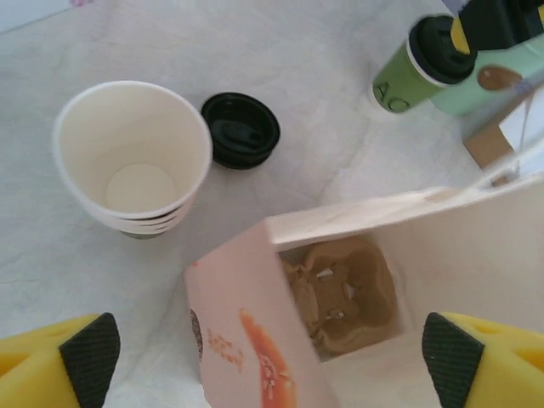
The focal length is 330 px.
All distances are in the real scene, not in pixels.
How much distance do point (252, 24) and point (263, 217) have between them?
0.870 ft

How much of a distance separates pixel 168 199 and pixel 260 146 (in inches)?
4.78

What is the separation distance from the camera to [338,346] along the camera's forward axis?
30.6 cm

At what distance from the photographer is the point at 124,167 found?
0.293 meters

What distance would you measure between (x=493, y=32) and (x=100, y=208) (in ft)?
1.083

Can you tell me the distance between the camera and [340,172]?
0.426 m

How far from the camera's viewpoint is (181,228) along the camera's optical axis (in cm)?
34.6

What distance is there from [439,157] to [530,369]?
481 mm

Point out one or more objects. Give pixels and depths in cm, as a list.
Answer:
- loose black lid (240, 129): 37.5 cm
- cup (405, 79): 40.3 cm

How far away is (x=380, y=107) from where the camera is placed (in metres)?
0.477

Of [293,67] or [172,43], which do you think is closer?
[172,43]

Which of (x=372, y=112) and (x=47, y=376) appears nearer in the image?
(x=47, y=376)

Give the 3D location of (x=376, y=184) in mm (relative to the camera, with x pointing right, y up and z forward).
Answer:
(145, 28, 439)

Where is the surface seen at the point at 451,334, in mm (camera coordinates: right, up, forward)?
(45, -32, 81)

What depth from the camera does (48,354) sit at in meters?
0.068

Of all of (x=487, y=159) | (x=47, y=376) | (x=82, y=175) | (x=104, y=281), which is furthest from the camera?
(x=487, y=159)

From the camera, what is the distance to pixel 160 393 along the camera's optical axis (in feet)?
0.990

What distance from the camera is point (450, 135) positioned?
1.663ft
